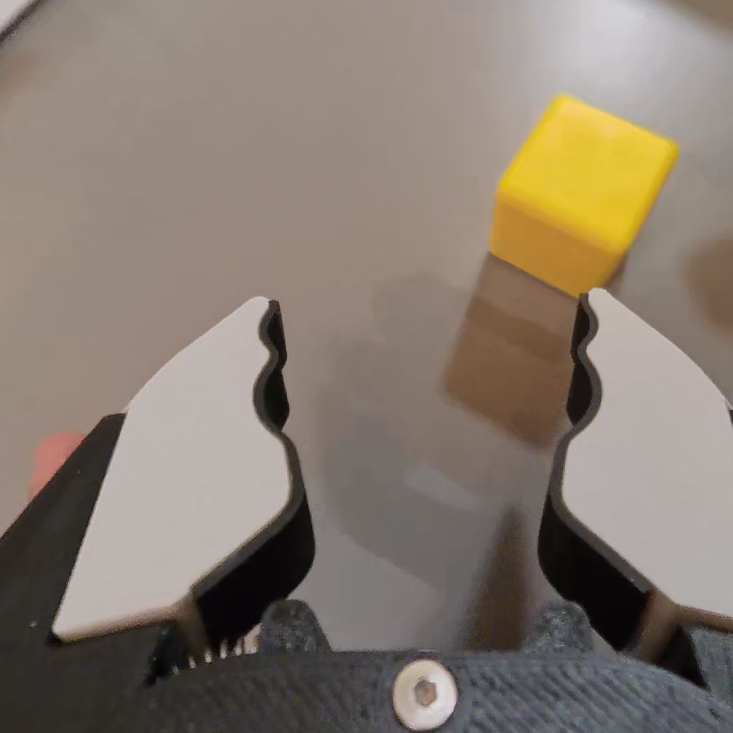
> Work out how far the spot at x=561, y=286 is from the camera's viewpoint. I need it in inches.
The depth is 6.8 inches.
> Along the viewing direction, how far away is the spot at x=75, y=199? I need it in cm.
The spot at x=75, y=199 sits about 21.9 centimeters away.
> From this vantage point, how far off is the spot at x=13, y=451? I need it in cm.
Its depth is about 19.5 centimeters.
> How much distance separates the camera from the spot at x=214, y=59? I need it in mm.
Roughly 228 millimeters.
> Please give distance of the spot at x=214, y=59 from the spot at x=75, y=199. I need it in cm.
8.2 centimeters or so.
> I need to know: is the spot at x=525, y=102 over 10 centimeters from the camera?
Yes.
